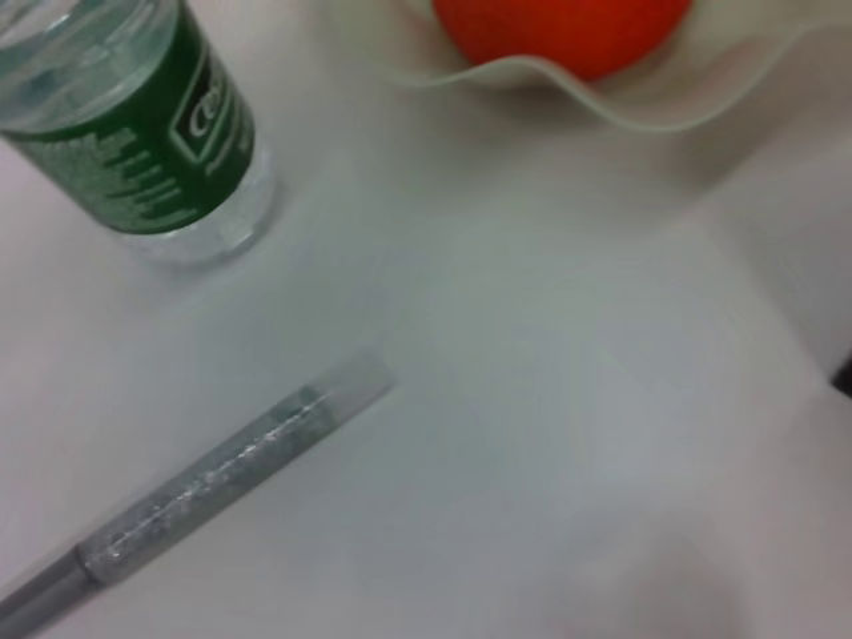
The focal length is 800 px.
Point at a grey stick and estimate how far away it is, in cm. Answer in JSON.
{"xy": [228, 486], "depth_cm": 22.7}
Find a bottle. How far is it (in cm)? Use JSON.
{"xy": [133, 120], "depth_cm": 19.2}
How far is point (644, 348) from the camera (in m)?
0.23
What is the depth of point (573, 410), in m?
0.23
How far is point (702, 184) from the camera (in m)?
0.25
